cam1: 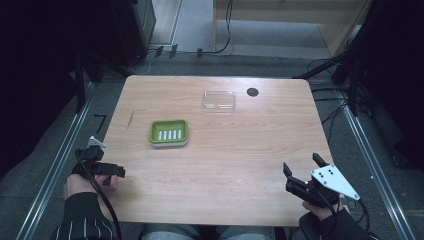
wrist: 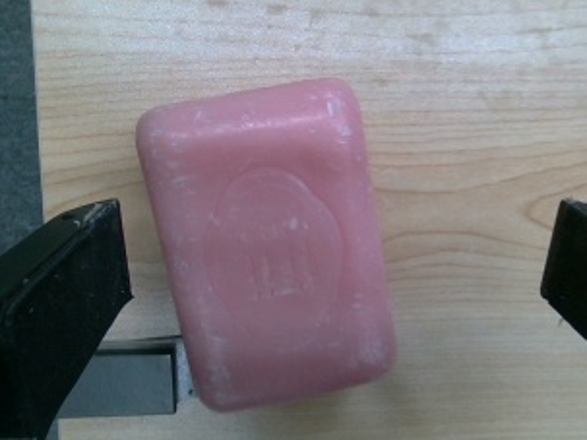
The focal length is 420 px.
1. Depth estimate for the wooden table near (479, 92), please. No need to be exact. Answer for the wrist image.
~13 cm
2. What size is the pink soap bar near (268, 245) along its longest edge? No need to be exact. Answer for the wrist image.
~7 cm
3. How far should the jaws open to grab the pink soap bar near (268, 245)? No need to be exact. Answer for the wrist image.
~5 cm
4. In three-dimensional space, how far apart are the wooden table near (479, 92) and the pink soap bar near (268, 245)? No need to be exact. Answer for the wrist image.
~8 cm
